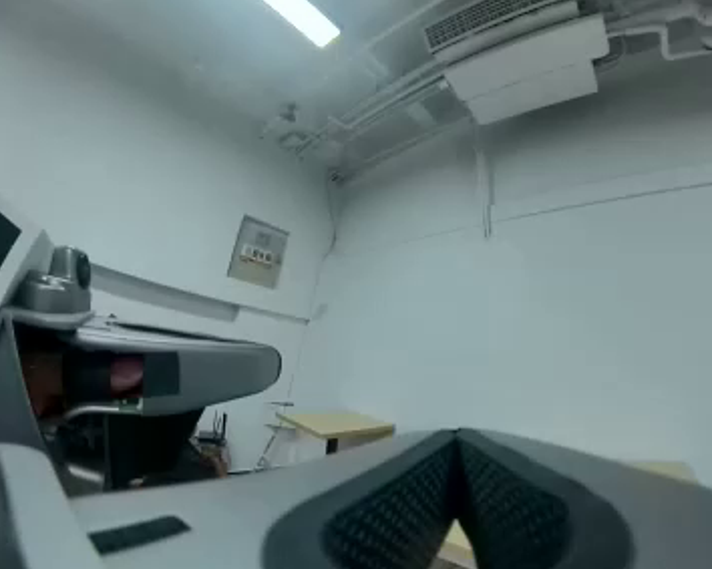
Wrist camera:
Operator: Which one is closer to the lens, the spot at column 596, row 192 or the spot at column 248, row 133, in this image?
Robot: spot at column 596, row 192
Operator: How far away from the viewer does the spot at column 475, row 250 sit, in metres? Just the number.
Robot: 1.64
Operator: How far into the scene is the spot at column 511, row 385, counting from the camera, in metres? Just the number.
Robot: 1.29
Operator: Give the range difference of the spot at column 359, row 340 relative to the spot at column 596, row 258. [metres] Just the number.
Robot: 1.11
Operator: What's the camera depth reading for the spot at column 638, row 194, in metres? Just the number.
Robot: 0.98
Operator: How far is the spot at column 359, row 340 from the spot at column 475, row 250, in metres? Just the number.
Robot: 1.06
